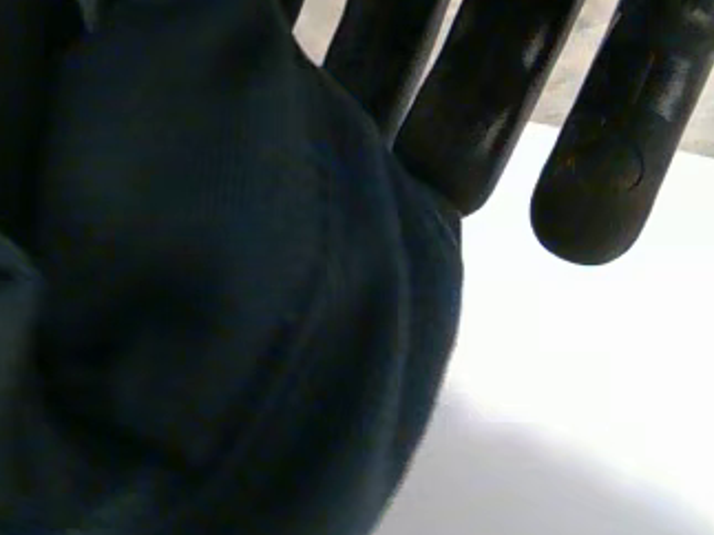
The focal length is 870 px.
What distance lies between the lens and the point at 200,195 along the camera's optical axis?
6.7 cm

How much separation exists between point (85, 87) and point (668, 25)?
0.262 ft

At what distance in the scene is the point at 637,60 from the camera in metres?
0.114

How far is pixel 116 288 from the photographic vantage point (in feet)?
0.212

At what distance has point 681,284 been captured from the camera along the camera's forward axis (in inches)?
11.45

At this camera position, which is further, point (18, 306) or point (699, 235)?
point (699, 235)

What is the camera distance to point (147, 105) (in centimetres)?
6.6

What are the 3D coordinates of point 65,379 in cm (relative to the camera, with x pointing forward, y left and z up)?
(6.4, 2.2, -0.8)

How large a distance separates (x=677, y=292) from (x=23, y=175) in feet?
0.823

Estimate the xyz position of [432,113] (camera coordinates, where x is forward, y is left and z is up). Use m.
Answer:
(0.121, -0.010, 0.021)

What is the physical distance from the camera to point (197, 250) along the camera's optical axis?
0.218 feet

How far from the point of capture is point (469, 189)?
122 millimetres

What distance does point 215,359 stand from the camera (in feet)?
0.221

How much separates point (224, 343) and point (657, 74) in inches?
2.89

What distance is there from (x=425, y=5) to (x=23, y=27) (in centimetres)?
8.0

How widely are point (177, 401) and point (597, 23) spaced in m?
0.512

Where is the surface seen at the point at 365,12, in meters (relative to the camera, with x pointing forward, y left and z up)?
(0.130, -0.001, 0.038)

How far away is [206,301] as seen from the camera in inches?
2.64
